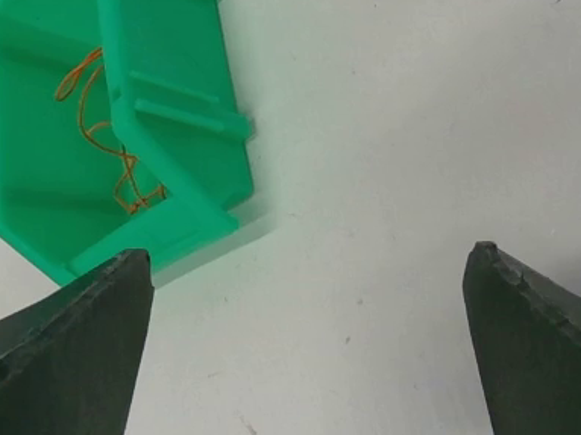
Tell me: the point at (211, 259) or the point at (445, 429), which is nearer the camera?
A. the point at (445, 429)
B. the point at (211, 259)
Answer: A. the point at (445, 429)
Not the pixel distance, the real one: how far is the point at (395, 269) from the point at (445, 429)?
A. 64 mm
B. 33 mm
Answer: A. 64 mm
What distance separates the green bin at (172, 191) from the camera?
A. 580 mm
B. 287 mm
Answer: B. 287 mm
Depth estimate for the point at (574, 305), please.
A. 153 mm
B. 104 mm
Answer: B. 104 mm
